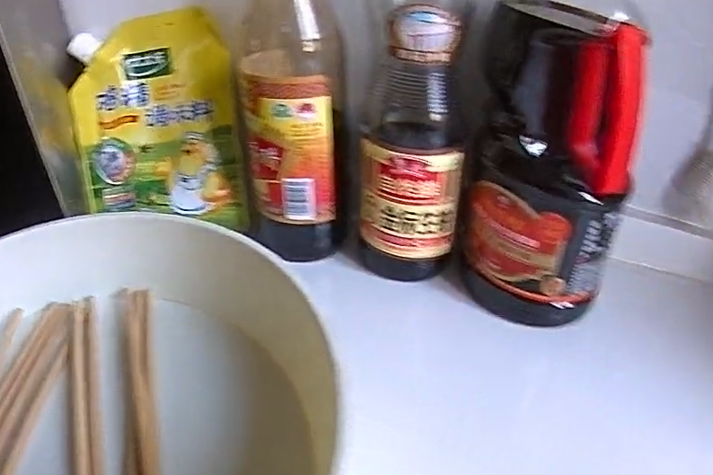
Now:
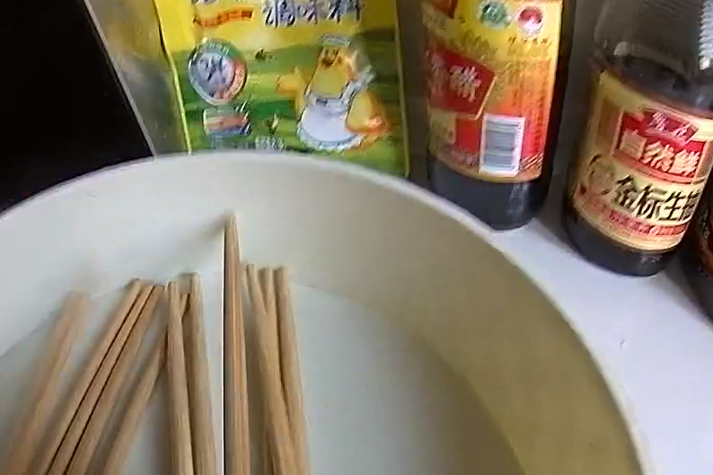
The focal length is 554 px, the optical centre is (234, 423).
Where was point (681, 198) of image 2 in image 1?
[433, 216]
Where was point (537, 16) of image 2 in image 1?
[310, 108]
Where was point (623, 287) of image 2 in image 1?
[408, 290]
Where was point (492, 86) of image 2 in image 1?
[286, 159]
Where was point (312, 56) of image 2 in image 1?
[178, 147]
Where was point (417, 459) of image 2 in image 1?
[227, 391]
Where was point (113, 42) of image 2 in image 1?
[43, 139]
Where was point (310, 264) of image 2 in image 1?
[166, 286]
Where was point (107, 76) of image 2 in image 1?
[38, 164]
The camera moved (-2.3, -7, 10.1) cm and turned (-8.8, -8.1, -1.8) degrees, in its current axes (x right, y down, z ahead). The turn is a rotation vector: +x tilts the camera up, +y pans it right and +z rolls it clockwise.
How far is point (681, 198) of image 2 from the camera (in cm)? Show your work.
In image 1: (433, 216)
Lens distortion: too large to triangulate
Depth ≈ 16.1 cm
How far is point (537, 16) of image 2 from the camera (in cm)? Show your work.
In image 1: (310, 108)
Lens distortion: too large to triangulate
Depth ≈ 13.4 cm
